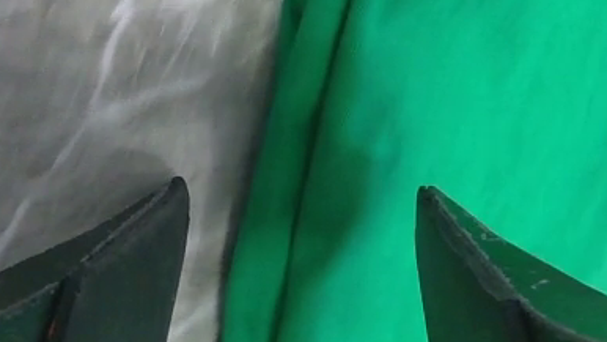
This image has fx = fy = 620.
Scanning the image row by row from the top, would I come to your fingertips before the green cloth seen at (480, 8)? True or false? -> False
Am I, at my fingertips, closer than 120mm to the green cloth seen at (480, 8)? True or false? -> True
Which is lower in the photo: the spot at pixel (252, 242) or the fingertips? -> The spot at pixel (252, 242)
